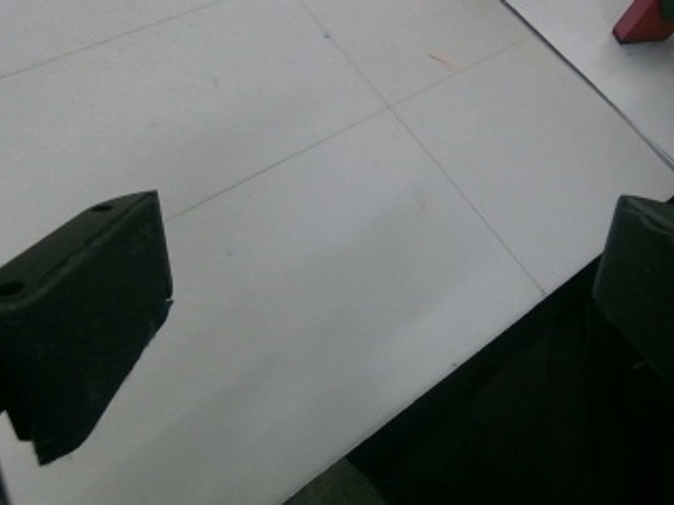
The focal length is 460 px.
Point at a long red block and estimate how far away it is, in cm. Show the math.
Location: (641, 26)
Opposite edges: (618, 22), (672, 22)
Span in the image = 672 - 618 = 54 px
Physical span ≈ 2.7 cm
Distance = focal length * physical span / span in the image = 460 * 2.7 / 54 = 23.0 cm
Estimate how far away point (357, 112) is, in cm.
20.6
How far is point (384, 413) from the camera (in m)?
0.160
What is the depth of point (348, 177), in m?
0.193
